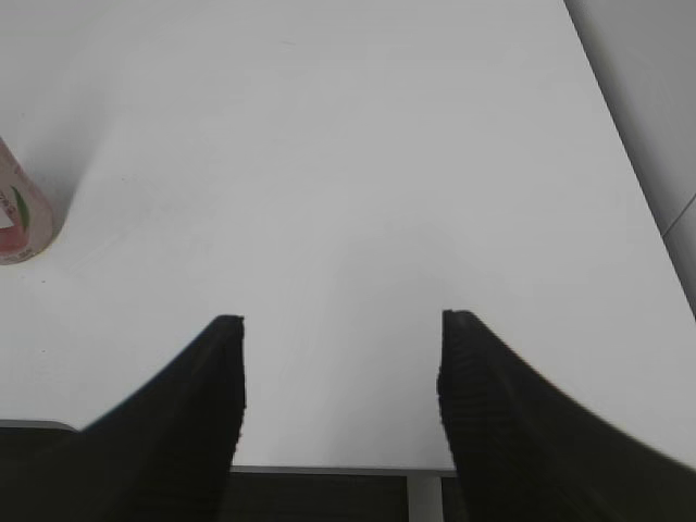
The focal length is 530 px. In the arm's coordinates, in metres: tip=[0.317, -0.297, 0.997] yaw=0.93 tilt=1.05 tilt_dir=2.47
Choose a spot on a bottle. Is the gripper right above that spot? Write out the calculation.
Bottle: at (25, 209)
Spot straight below the gripper: (321, 518)
Gap right in the picture ≈ -0.214 m
Gap up in the picture ≈ 0.197 m
Picture right, in the arm's axes = (cos(yaw), sin(yaw)) = (cos(0.93), sin(0.93)) = (0.598, 0.802)
Picture up, in the arm's axes = (-sin(yaw), cos(yaw)) = (-0.802, 0.598)
Move = gap right × picture right + gap up × picture up = -0.214 × (0.598, 0.802) + 0.197 × (-0.802, 0.598) = (-0.286, -0.054) m
New position = tip + move = (0.317, -0.297) + (-0.286, -0.054) = (0.031, -0.351) m
Distance to move = √((-0.286)² + (-0.054)²) = 0.291 m
Lined up (within 0.02 m)? 0.291 ≥ 0.02, so no
